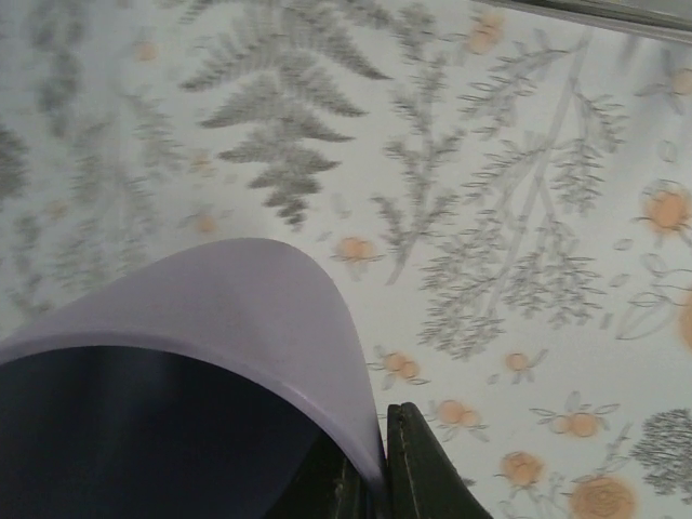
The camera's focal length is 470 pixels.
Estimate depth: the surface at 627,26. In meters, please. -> 0.170 m.
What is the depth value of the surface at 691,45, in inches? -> 6.5 in.
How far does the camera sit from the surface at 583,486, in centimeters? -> 21.9 cm.
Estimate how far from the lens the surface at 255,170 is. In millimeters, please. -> 229 mm.
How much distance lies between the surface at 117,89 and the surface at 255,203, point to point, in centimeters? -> 9.3 cm.
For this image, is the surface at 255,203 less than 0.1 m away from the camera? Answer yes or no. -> No.
